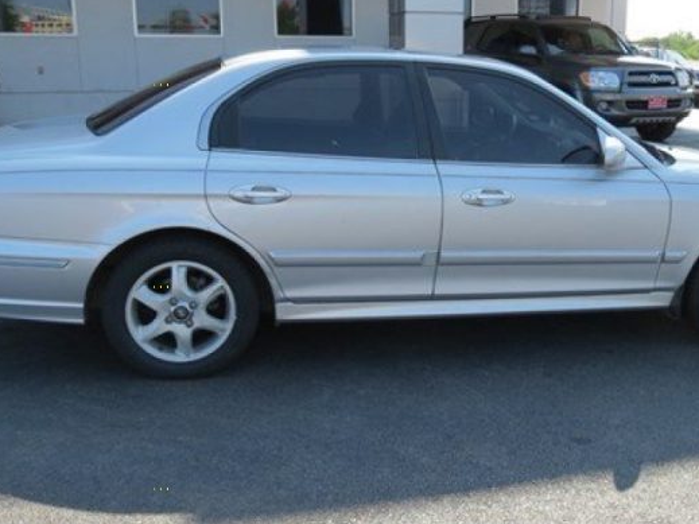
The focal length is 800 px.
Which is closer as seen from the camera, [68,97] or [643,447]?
[643,447]

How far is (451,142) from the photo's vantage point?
4070mm

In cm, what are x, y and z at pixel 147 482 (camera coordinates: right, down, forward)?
(-76, 84, 320)

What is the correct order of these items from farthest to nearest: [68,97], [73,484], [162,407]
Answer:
[68,97] > [162,407] > [73,484]

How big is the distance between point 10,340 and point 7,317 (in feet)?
2.35

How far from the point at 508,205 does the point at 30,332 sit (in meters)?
2.80

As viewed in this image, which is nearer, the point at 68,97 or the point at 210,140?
the point at 210,140

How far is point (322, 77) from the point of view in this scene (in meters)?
4.05

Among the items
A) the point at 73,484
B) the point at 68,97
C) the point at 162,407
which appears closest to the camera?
the point at 73,484

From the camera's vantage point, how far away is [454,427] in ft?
11.8

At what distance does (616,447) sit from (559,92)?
75.0 inches

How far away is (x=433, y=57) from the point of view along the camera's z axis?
4.16 m

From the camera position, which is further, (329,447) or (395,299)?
(395,299)

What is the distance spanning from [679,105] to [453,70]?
829 centimetres

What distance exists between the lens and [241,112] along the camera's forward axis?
3972 mm

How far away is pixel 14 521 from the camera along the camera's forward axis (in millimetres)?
2983

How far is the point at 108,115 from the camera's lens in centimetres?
439

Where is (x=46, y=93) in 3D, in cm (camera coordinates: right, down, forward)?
(-523, -293, 1432)

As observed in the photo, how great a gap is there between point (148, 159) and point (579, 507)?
2.45 metres

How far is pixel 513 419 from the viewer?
3649 millimetres

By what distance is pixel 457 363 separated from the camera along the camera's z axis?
4.29 metres

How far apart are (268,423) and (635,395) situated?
177cm

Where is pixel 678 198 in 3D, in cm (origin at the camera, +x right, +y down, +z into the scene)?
(174, -33, 412)
